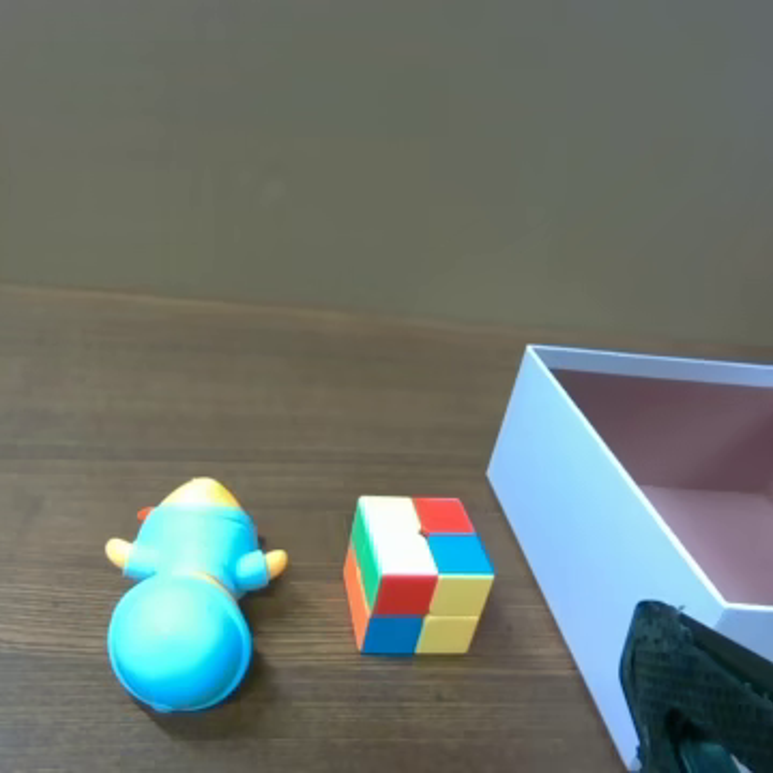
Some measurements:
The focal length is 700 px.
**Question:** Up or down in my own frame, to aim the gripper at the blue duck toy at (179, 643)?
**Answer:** Down

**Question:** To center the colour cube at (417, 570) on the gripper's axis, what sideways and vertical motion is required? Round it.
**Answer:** 2in to the right, then 5in down

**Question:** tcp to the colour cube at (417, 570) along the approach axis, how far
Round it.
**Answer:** 6in

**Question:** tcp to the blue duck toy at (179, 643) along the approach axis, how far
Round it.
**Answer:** 4in

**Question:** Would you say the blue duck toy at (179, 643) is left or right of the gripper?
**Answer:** Left

